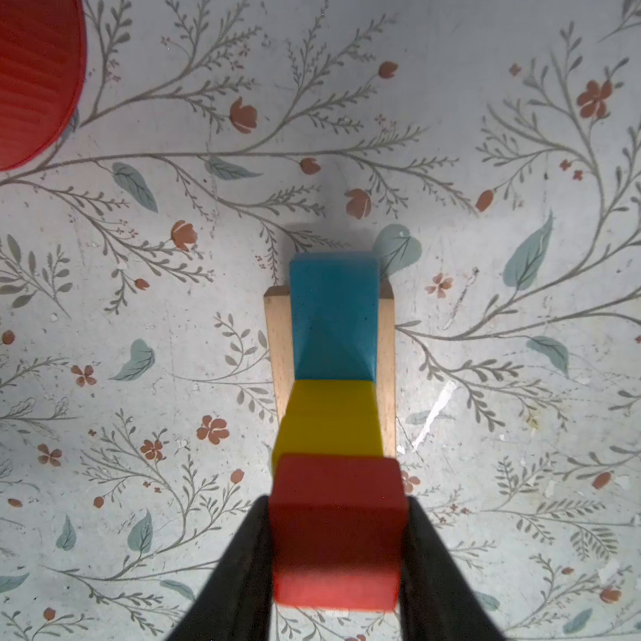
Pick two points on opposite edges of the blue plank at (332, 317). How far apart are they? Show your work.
Real span ≈ 2.9 cm
Edges: (292, 317), (377, 317)
Span in the image = 377 − 292 = 85 px
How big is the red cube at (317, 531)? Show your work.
Real span ≈ 2.8 cm
Edges: (271, 529), (402, 535)
Span in the image = √((402 − 271)² + (535 − 529)²) = 131 px
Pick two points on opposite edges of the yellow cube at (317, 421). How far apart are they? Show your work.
Real span ≈ 2.9 cm
Edges: (280, 426), (377, 414)
Span in the image = √((377 − 280)² + (426 − 414)²) = 98 px
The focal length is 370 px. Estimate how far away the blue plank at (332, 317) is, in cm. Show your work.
Depth = focal length × real span / span in the image = 370 × 2.9 / 85 = 12.6 cm
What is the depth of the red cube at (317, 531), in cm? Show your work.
Depth = focal length × real span / span in the image = 370 × 2.8 / 131 = 7.9 cm
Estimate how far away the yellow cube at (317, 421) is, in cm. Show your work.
Depth = focal length × real span / span in the image = 370 × 2.9 / 98 = 10.9 cm
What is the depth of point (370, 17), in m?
0.14
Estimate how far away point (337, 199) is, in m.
0.15
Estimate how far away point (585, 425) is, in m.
0.18
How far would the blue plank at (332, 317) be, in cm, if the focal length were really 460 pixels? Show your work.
Depth = focal length × real span / span in the image = 460 × 2.9 / 85 = 15.7 cm
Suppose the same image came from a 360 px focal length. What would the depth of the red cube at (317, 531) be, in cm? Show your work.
Depth = focal length × real span / span in the image = 360 × 2.8 / 131 = 7.7 cm
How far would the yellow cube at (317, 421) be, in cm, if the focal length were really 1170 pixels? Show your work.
Depth = focal length × real span / span in the image = 1170 × 2.9 / 98 = 34.6 cm
